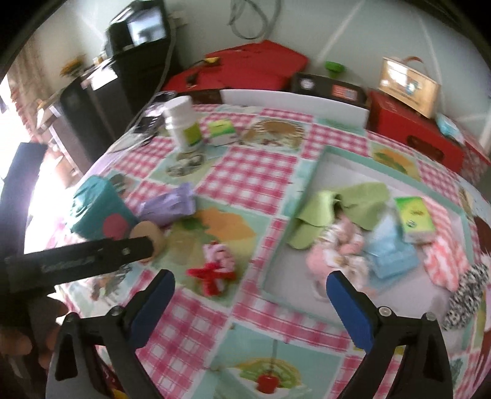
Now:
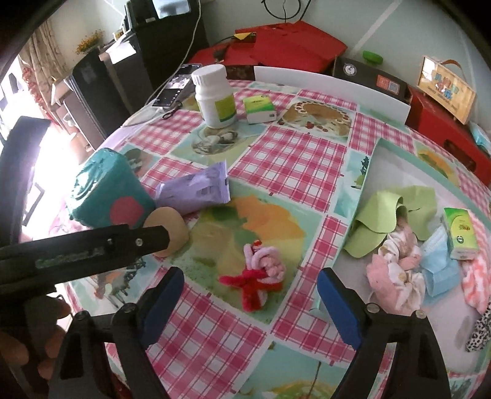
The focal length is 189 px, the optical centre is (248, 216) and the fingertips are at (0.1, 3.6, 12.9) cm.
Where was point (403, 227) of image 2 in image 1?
[341, 219]
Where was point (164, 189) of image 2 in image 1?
[145, 207]
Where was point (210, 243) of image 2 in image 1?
[180, 247]
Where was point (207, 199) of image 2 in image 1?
[177, 212]
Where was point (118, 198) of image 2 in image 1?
[108, 216]
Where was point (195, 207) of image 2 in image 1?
[168, 220]
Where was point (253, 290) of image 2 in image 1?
[211, 279]
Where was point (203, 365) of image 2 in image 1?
[179, 346]
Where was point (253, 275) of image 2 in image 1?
[210, 267]
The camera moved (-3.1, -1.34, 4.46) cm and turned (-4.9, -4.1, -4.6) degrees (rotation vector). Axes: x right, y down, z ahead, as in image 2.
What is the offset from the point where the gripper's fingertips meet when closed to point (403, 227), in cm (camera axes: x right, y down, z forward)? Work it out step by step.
Same point in image 1: (341, 219)
Lens distortion: too large to triangulate
Depth ≈ 12.8 cm
Right of the camera ≈ 14.0 cm
Down from the camera ≈ 1.0 cm
Offset = (right, down, depth) − fingertips = (14.0, 1.0, 12.8) − (0.1, 3.6, 12.9) = (13.9, -2.6, -0.1) cm
Is that point where the fingertips would close? no
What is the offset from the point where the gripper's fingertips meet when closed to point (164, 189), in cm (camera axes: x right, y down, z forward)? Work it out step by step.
Same point in image 1: (145, 207)
Lens distortion: too large to triangulate
Depth ≈ 20.5 cm
Right of the camera ≈ -9.9 cm
Down from the camera ≈ -3.1 cm
Offset = (right, down, depth) − fingertips = (-9.9, -3.1, 20.5) − (0.1, 3.6, 12.9) = (-10.0, -6.7, 7.6) cm
Is that point where the fingertips would close? no
